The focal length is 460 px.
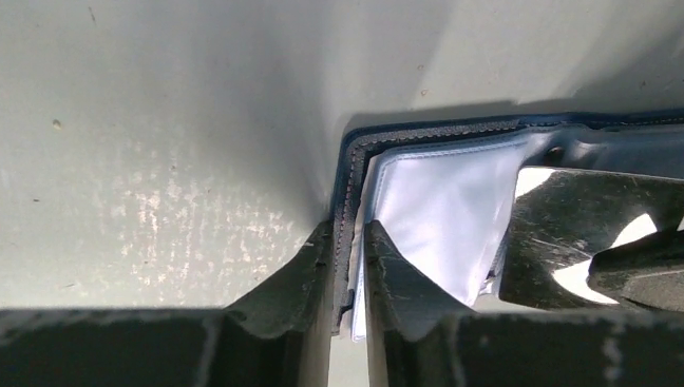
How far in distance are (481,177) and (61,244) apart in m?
0.125

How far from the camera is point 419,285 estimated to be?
0.092 metres

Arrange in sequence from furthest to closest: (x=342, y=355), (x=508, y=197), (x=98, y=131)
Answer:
(x=342, y=355) > (x=508, y=197) > (x=98, y=131)

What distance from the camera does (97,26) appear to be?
0.088 m

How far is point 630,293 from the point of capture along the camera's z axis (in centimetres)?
17.2

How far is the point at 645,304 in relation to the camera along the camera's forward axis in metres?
0.172

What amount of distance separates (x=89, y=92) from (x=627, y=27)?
14.9cm

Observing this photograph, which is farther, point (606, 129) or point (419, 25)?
point (606, 129)

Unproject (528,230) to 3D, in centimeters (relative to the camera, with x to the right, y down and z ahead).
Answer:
(7.2, 1.4, 17.5)

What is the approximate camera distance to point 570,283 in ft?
0.635

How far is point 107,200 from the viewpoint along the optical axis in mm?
116

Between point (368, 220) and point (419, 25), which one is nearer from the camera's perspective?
point (419, 25)

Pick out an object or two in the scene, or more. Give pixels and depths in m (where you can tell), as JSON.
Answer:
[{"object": "navy cover", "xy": [535, 120], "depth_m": 0.147}, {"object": "clear sleeve", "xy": [440, 215]}]

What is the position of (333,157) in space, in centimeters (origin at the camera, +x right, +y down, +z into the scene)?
(-0.3, -1.0, 13.1)

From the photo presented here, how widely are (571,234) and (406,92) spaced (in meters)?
0.099

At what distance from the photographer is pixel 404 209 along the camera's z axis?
0.150 meters

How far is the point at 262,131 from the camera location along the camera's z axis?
117 mm

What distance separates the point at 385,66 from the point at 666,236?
127 mm
